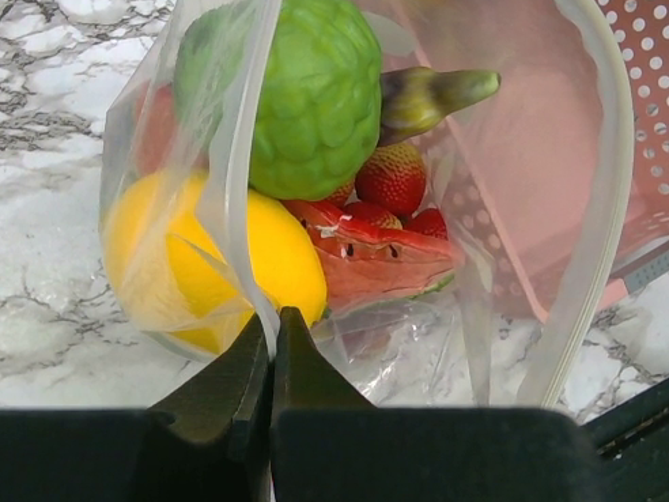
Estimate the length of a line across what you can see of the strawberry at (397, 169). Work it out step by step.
Actual size ≈ 3.5 cm
Edges: (381, 205), (409, 143)
Size in pixels = √((409 − 381)² + (205 − 143)²) = 68 px
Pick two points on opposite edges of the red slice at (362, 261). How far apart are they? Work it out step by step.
Actual size ≈ 3.8 cm
Edges: (347, 310), (374, 226)
Size in pixels = √((374 − 347)² + (310 − 226)²) = 88 px
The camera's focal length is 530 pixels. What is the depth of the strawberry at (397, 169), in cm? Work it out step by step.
Depth = focal length × actual size ÷ size in pixels = 530 × 3.5 ÷ 68 = 27.3 cm
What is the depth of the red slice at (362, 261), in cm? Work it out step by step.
Depth = focal length × actual size ÷ size in pixels = 530 × 3.8 ÷ 88 = 22.9 cm
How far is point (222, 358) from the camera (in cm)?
10.2
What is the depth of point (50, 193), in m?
0.301
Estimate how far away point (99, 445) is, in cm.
3.2
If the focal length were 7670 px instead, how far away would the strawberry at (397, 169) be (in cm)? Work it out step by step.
Depth = focal length × actual size ÷ size in pixels = 7670 × 3.5 ÷ 68 = 394.8 cm
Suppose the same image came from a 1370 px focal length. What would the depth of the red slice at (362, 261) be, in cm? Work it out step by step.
Depth = focal length × actual size ÷ size in pixels = 1370 × 3.8 ÷ 88 = 59.2 cm
